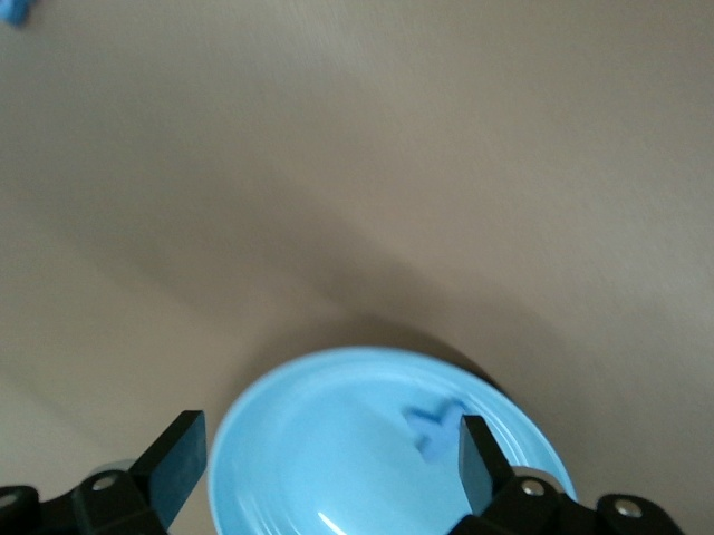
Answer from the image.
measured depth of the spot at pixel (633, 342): 207 mm
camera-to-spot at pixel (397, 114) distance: 205 mm
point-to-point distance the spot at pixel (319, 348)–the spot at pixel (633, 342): 158 mm
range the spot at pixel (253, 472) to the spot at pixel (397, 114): 213 mm
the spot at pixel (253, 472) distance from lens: 251 mm
